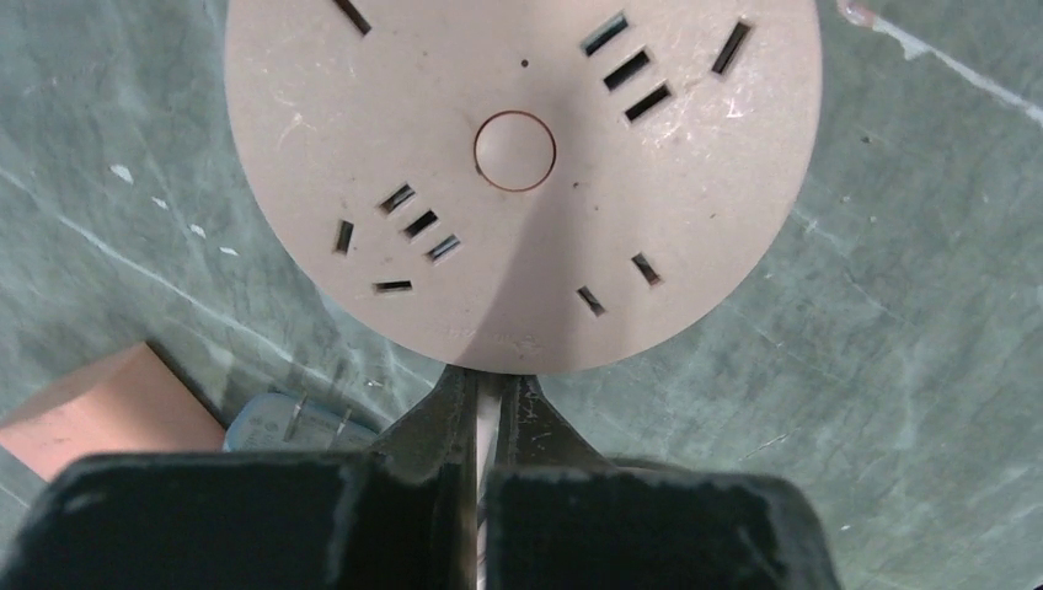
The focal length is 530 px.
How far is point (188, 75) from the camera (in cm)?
11.8
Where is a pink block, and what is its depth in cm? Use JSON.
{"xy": [92, 412], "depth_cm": 13.5}
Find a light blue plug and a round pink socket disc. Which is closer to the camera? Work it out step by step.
Light blue plug: at (294, 424), depth ≈ 15.5 cm
Round pink socket disc: at (523, 172), depth ≈ 9.3 cm
Comparison: 9.3 < 15.5
Closer: round pink socket disc
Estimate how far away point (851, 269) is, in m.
0.133
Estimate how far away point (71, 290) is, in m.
0.148
